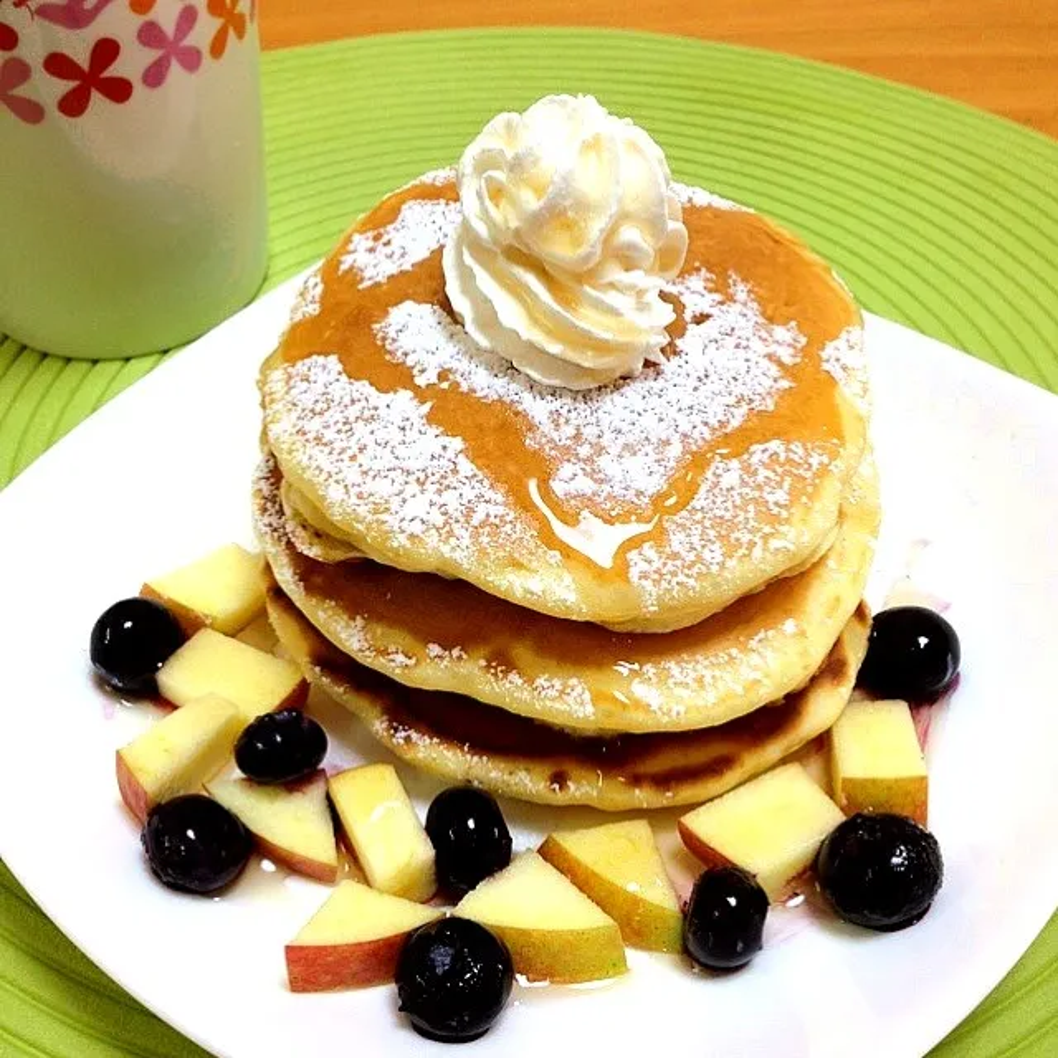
gripper opening for the whipped cream dollop at (566, 242)	3.7 centimetres.
